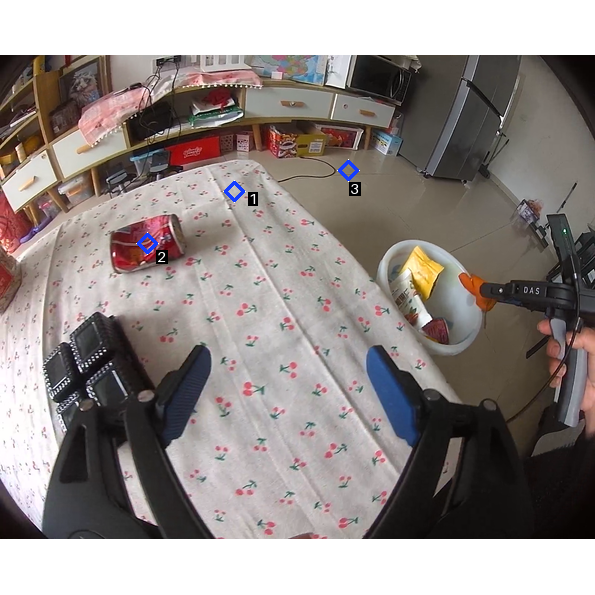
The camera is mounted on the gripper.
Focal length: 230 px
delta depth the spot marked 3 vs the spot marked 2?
33 inches.
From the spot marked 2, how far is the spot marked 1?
6 inches.
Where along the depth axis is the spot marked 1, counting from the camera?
12 inches.
